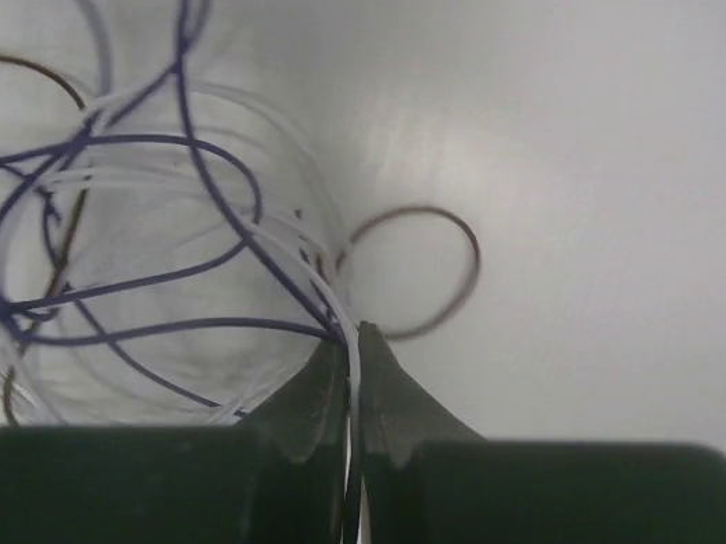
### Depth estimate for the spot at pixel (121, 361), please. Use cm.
19.2

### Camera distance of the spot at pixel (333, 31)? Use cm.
17.5

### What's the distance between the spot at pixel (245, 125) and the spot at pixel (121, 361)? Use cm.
9.4

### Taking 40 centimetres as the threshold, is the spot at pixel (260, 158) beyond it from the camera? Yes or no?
no

